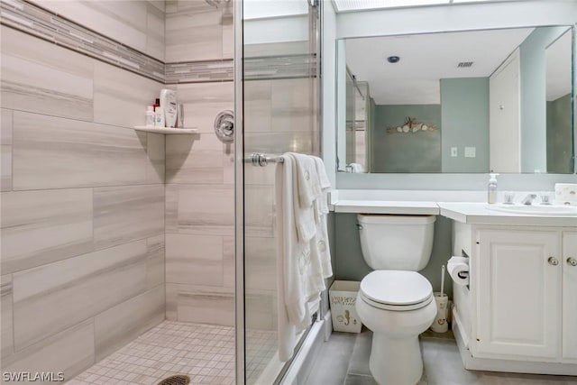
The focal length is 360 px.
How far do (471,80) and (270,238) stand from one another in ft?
6.23

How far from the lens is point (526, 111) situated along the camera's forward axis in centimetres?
230

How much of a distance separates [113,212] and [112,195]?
10cm

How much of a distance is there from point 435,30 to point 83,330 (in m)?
2.75

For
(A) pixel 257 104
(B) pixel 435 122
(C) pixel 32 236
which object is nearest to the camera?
(A) pixel 257 104

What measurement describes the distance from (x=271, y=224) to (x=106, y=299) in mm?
1282

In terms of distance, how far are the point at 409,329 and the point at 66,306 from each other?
1.62 m

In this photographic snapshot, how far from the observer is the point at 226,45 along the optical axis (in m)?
2.42

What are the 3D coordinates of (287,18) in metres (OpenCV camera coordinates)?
(-0.01, -0.74, 1.55)

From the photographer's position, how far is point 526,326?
5.77 ft

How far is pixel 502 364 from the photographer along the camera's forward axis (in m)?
1.87

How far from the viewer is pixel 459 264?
189 cm

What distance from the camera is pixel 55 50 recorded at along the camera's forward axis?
5.61 ft

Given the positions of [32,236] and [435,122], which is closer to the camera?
[32,236]

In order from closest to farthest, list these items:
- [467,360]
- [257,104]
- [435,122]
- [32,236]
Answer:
[257,104], [32,236], [467,360], [435,122]

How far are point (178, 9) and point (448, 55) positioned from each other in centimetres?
185

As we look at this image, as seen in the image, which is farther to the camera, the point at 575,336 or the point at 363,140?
the point at 363,140

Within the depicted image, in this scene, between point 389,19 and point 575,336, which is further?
point 389,19

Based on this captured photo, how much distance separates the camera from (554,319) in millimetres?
1732

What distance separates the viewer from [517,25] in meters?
2.31

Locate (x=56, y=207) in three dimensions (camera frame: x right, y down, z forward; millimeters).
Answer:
(-1084, 72, 1701)

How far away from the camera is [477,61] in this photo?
236 centimetres

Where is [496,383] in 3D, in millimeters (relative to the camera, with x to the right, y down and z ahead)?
(1014, 932, 1776)
